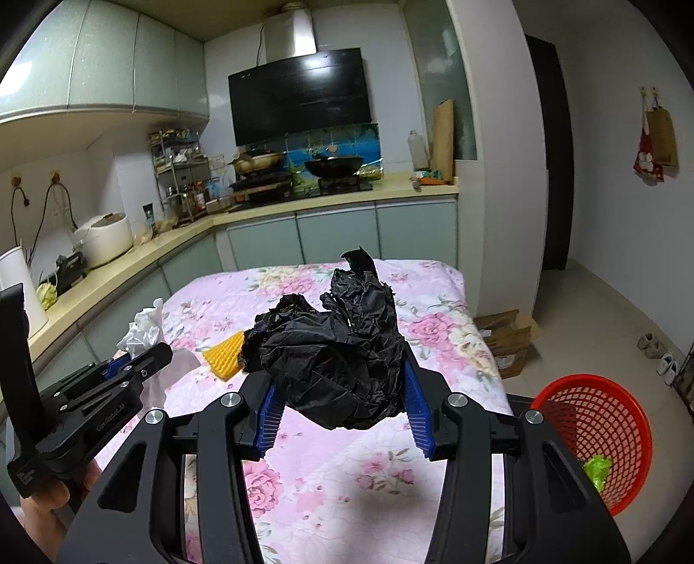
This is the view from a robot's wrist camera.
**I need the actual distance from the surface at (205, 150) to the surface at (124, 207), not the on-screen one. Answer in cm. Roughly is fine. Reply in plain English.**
The real-world distance between the surface at (205, 150) and the surface at (124, 207) is approximately 79cm.

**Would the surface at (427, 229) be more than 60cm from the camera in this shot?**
yes

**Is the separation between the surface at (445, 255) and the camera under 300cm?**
yes

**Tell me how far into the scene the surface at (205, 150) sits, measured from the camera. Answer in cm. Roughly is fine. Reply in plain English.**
The surface at (205, 150) sits 150cm from the camera.

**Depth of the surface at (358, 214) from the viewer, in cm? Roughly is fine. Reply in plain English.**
The surface at (358, 214) lies at roughly 115cm from the camera.

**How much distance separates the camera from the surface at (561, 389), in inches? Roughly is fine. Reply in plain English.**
The z-distance from the camera to the surface at (561, 389) is 9in.

